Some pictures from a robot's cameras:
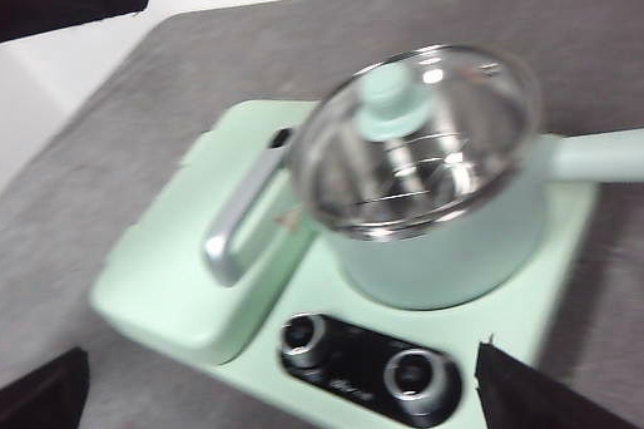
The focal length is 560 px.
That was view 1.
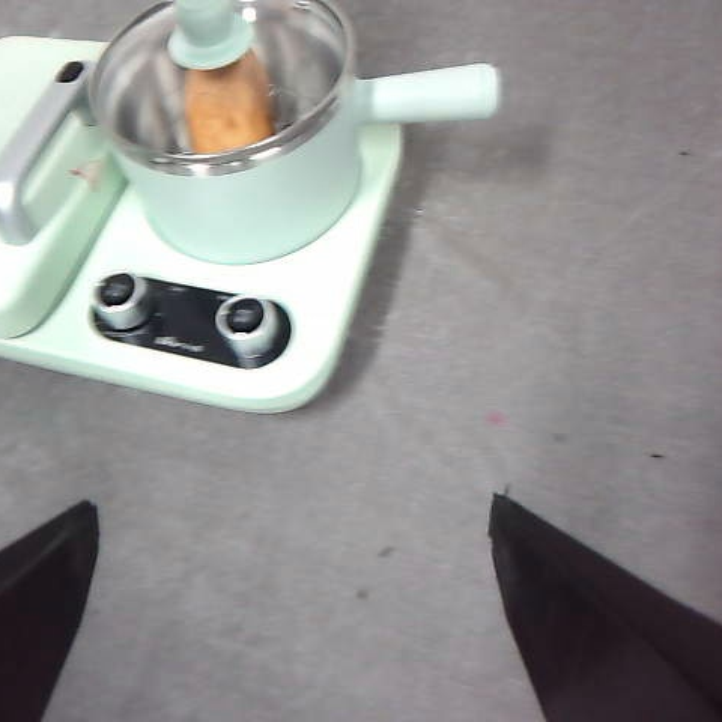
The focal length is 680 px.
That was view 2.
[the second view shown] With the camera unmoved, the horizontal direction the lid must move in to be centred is right.
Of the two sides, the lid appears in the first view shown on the right.
